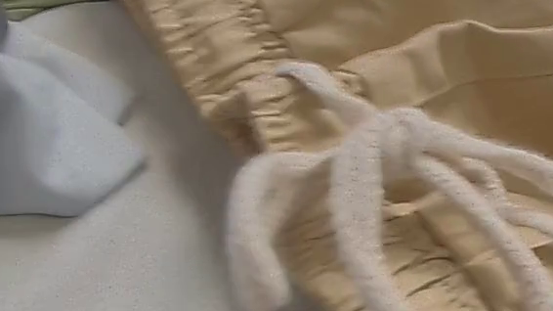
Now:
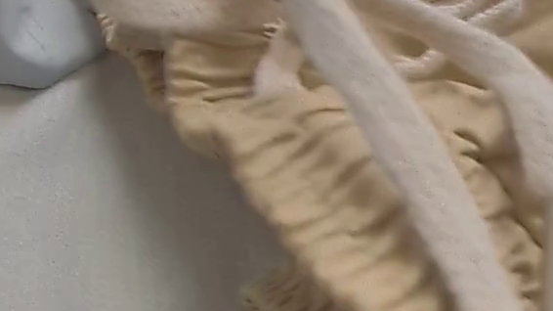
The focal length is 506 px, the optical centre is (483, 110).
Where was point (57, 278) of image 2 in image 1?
out of view
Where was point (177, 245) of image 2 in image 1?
out of view
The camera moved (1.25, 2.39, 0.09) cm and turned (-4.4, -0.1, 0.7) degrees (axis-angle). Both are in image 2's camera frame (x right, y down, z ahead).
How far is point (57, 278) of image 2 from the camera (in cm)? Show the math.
In image 1: out of view, so can't triangulate
Depth by eye ~ 7.8 cm
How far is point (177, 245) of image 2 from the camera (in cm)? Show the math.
In image 1: out of view, so can't triangulate
Depth by eye ~ 9.7 cm
